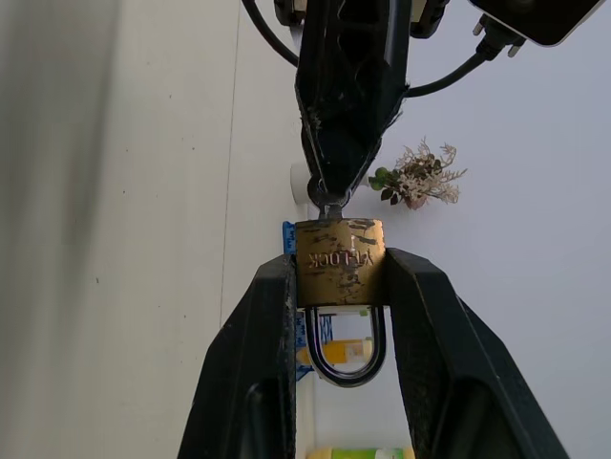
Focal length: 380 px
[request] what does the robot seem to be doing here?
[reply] handling a padlock with a key
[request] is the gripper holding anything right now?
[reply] yes, it's holding a brass padlock between its black fingers.
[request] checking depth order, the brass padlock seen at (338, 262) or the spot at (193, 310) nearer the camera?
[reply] The brass padlock seen at (338, 262)
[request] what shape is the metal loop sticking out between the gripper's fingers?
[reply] a u shape
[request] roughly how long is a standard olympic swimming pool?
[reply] 50 metres
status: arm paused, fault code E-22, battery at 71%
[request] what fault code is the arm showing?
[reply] E-22
